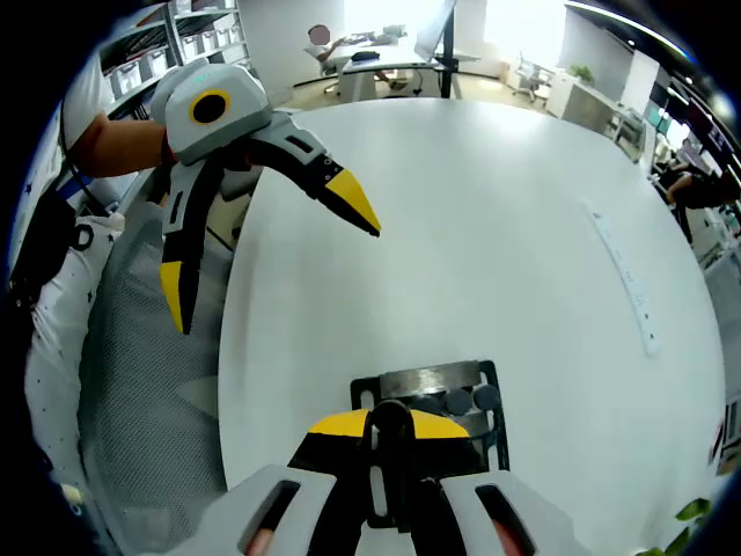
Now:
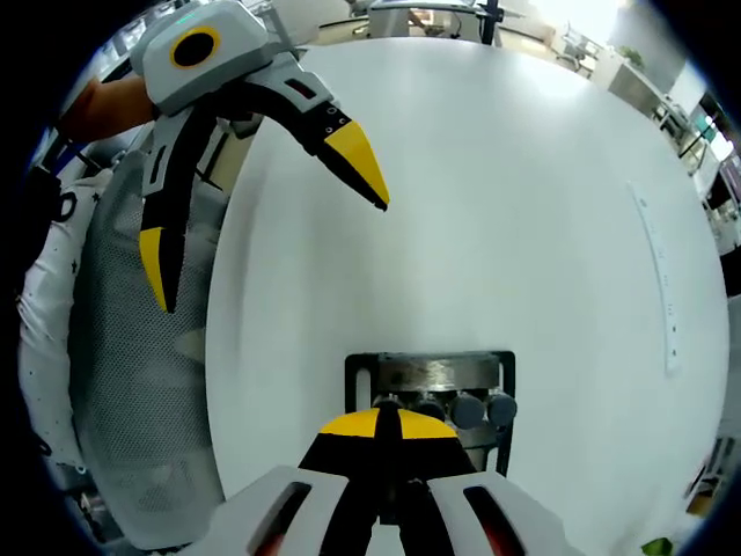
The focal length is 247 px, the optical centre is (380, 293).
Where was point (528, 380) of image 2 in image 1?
[510, 378]
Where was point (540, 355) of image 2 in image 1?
[516, 356]
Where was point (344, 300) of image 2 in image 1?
[342, 333]
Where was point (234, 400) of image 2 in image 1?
[247, 430]
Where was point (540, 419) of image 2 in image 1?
[530, 412]
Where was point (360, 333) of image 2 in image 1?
[358, 357]
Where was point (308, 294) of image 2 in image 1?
[311, 331]
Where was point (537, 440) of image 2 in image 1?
[533, 431]
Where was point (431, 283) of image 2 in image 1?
[412, 311]
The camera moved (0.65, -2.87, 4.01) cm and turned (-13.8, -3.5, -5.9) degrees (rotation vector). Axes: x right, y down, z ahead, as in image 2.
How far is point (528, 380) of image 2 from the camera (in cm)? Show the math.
Match in image 1: (510, 378)
Lens distortion: too large to triangulate
Estimated depth ≈ 17.5 cm
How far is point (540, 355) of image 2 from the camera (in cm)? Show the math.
Match in image 1: (516, 356)
Lens distortion: too large to triangulate
Estimated depth ≈ 17.9 cm
